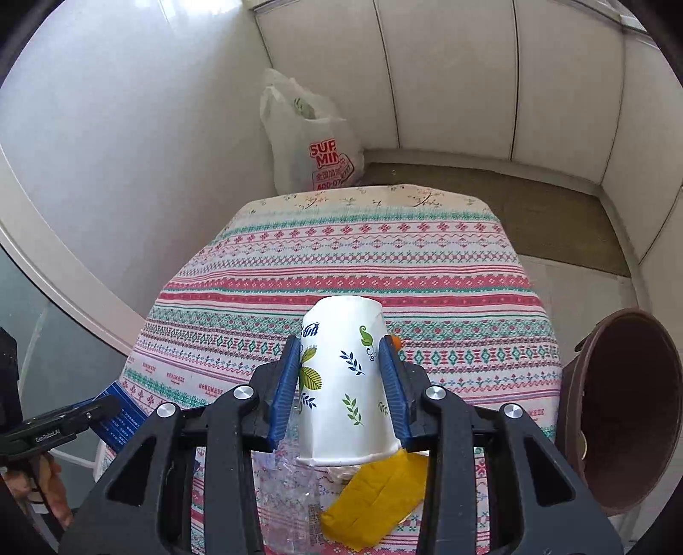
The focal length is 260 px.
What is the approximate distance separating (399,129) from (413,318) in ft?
2.511

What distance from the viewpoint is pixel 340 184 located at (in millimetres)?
843

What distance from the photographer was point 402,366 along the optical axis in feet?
0.306

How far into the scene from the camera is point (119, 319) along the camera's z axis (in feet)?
1.133

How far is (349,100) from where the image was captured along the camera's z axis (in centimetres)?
74.6

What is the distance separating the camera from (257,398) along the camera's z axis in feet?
0.243

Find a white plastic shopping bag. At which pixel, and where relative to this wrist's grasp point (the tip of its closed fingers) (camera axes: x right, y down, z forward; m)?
[311,141], offset (-0.093, -0.454, 0.594)

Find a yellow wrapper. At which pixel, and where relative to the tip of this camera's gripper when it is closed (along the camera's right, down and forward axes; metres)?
[376,500], offset (0.028, 0.147, 0.031)

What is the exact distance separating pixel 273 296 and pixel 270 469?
224 mm

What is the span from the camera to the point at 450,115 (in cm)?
68.2

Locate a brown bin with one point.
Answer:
(618, 410)

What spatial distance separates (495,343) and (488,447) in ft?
0.727

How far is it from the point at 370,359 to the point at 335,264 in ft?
0.845

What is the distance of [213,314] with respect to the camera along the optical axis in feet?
1.180

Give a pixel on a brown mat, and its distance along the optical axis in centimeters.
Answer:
(533, 209), 67.6 centimeters

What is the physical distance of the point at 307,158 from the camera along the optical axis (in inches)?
29.90

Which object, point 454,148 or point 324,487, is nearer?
point 324,487

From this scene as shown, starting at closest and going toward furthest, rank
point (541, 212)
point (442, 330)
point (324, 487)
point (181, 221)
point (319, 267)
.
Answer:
point (324, 487) → point (442, 330) → point (319, 267) → point (181, 221) → point (541, 212)

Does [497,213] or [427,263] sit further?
[497,213]

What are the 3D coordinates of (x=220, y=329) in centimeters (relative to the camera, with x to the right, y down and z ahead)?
(-17.0, 7.2, 33.9)

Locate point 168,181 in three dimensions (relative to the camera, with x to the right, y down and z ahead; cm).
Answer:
(-41.5, -23.3, 50.1)
